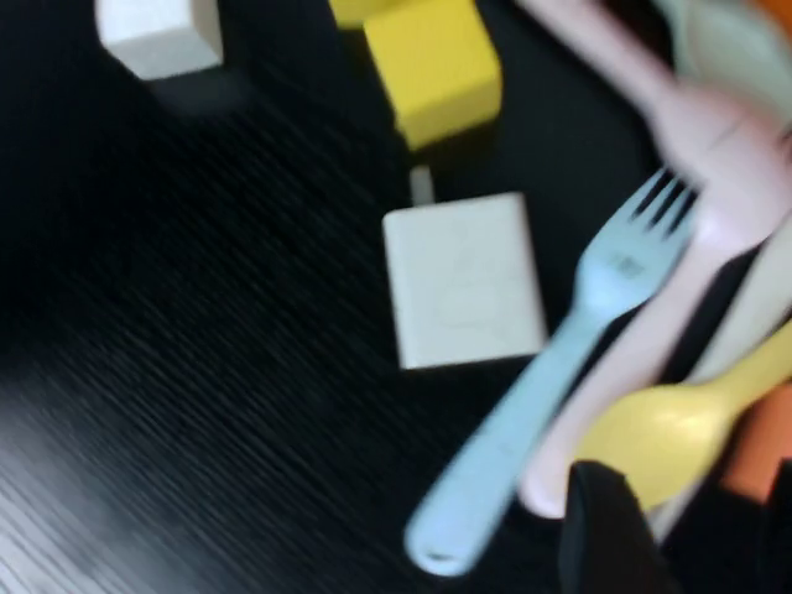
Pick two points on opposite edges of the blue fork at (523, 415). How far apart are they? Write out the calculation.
Actual span ≈ 15.8 cm
Edges: (421, 568), (682, 182)
Span in the image = √((682 - 421)² + (568 - 182)²) = 466 px
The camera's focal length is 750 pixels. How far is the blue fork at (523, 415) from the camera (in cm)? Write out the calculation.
Distance from the camera = focal length × actual span / span in the image = 750 × 15.8 / 466 = 25.4 cm
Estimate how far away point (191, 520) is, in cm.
26.8
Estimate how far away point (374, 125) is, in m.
0.277
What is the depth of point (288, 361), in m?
0.274
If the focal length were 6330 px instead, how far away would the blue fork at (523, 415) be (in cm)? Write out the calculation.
Distance from the camera = focal length × actual span / span in the image = 6330 × 15.8 / 466 = 214.6 cm
